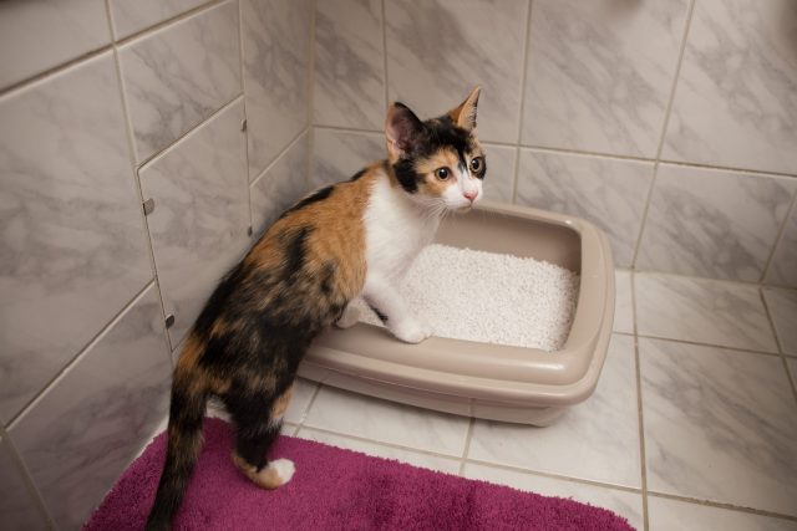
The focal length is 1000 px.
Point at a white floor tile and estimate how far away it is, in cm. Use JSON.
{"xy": [578, 432], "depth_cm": 110.2}
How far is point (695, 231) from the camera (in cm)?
129.8
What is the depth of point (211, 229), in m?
1.069
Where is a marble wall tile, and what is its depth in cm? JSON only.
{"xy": [198, 214], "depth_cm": 104.0}
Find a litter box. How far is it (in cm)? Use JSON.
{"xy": [488, 362], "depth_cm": 102.7}
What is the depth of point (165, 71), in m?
0.946
